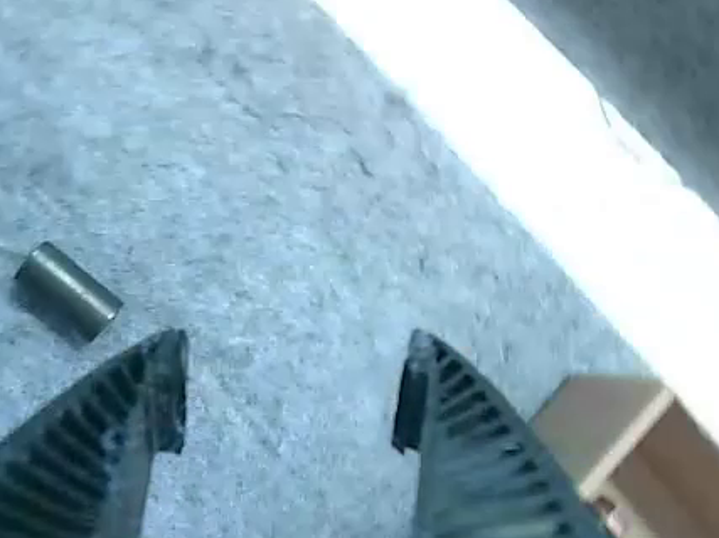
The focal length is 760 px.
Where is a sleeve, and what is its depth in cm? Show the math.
Location: (69, 290)
Opposite edges: (27, 257), (109, 323)
Apparent size = sqrt((109 - 27)^2 + (323 - 257)^2) = 105 px
Physical size ≈ 3.5 cm
Depth = focal length * physical size / apparent size = 760 * 3.5 / 105 = 25.3 cm
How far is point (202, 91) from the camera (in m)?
0.290
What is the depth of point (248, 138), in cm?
29.0
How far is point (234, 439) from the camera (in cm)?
27.2
